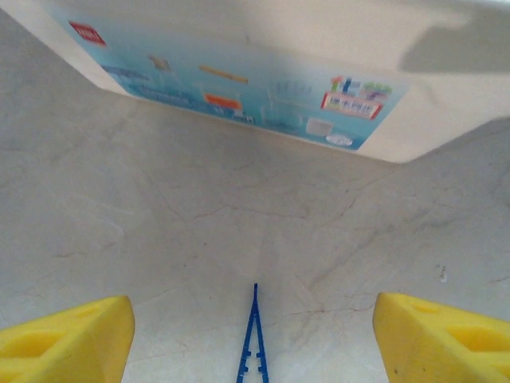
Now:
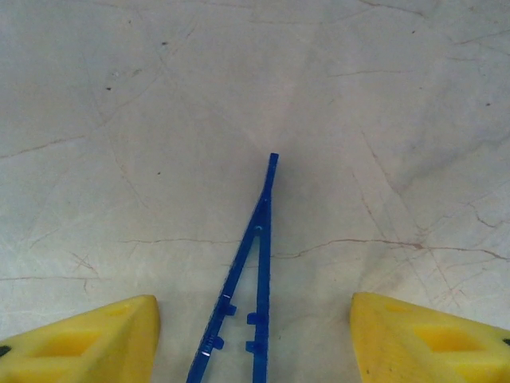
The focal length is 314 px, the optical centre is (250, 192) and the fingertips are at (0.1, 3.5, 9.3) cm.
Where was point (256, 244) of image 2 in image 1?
[254, 322]
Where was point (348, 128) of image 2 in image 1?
[284, 265]
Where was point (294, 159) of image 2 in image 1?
[264, 282]
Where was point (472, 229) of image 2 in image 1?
[342, 300]
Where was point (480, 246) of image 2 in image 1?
[348, 306]
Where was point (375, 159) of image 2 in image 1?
[297, 277]
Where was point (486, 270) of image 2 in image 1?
[353, 316]
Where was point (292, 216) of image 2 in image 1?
[267, 307]
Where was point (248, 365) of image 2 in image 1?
[260, 378]
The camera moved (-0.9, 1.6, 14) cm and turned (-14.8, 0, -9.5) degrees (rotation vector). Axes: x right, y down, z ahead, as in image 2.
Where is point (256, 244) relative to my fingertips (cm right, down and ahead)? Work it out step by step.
Match in image 1: (254, 322)
Lens distortion: small, but the shift is too small to rely on once the turn is undone
Depth ~ 9.3 cm
Right of the camera = (x - centre x) * depth / focal length = (256 - 250) * 9.3 / 314 = 0.2 cm
Down from the camera = (y - centre y) * depth / focal length = (244 - 192) * 9.3 / 314 = 1.5 cm
Offset = (right, down, depth) - fingertips = (0.2, 1.5, 9.3) - (0.1, 3.5, 9.3) = (0.1, -2.0, 0.0) cm
Between the fingers? maybe
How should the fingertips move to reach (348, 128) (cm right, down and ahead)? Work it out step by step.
Match in image 1: (284, 265)
Lens distortion: small
Without the rotation = (284, 265) rotated by (14.8, 0, 9.5) degrees = (278, 187)
Disparity in x = 278 - 348 = -70 px
Pixels from centre = 278 - 250 = 28 px
Depth = (focal length * move right - pixels from centre * move ahead) / disparity = (314 * (-0.9) - 28 * 14) / (-70) = (-282.6 - 392) / (-70) = -674.6 / (-70) = 9.6 cm
Right of the camera = (x - centre x) * depth / focal length = (348 - 250) * 9.6 / 314 = 3.0 cm
Down from the camera = (y - centre y) * depth / focal length = (128 - 192) * 9.6 / 314 = -2.0 cm
Offset = (right, down, depth) - fingertips = (3.0, -2.0, 9.6) - (0.1, 3.5, 9.3) = (2.9, -5.5, 0.3) cm
Between the fingers? no
